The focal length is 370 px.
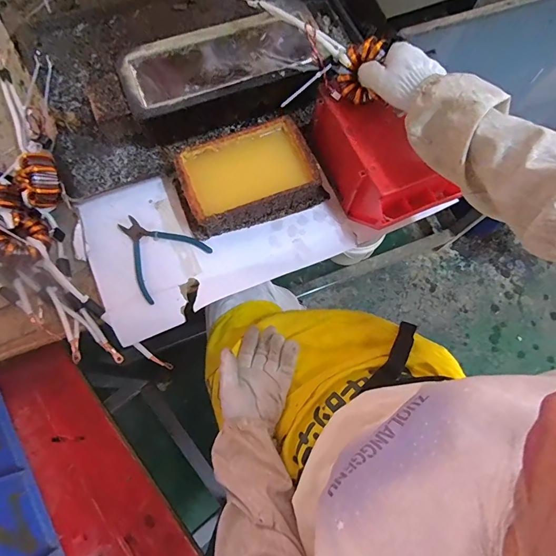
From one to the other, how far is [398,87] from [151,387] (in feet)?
3.035

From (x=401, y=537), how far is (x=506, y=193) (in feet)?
1.113

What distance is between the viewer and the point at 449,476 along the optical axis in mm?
234

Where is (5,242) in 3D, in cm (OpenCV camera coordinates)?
(-38.2, -5.0, 51.7)

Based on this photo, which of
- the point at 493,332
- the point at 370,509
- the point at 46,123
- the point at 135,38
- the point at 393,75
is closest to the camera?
the point at 370,509

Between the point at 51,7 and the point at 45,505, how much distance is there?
0.913 meters

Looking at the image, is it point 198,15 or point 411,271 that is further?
point 411,271

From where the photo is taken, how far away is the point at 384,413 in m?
0.386

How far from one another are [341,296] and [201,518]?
848mm

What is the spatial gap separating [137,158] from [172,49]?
18.6 centimetres

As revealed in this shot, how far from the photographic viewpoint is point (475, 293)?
4.718 feet

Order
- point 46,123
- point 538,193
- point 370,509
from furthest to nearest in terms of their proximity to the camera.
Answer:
point 46,123 → point 538,193 → point 370,509

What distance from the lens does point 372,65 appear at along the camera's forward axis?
47.9 cm

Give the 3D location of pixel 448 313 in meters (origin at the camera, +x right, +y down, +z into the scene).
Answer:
(0.648, 0.133, 1.404)

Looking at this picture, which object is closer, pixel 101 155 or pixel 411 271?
pixel 101 155

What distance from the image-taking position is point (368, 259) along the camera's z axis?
1292 mm

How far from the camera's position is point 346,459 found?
36.1 cm

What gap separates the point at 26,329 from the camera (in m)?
0.582

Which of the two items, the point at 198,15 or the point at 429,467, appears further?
the point at 198,15

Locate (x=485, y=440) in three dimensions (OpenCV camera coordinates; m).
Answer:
(0.134, 0.105, 0.237)

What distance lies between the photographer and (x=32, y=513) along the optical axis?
52.3 cm

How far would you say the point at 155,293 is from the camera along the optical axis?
0.564m

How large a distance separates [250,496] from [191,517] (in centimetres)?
85.0
